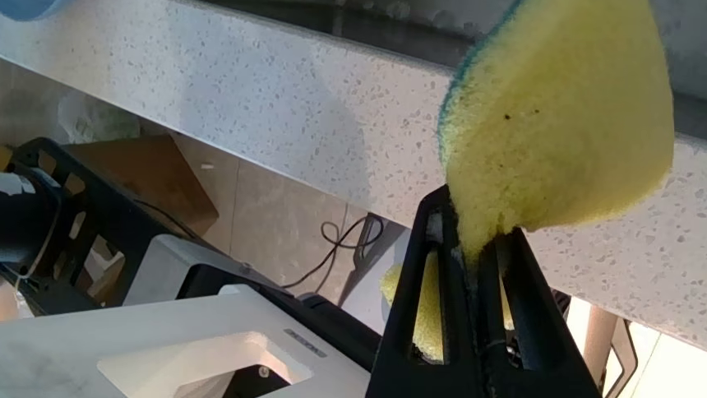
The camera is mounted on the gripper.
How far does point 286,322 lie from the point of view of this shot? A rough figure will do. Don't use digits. forty-four centimetres
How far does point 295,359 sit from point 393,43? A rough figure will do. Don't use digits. twenty-five centimetres
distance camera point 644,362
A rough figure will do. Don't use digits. one hundred six centimetres
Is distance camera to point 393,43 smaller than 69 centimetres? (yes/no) yes
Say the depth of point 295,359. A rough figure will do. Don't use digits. thirty-nine centimetres
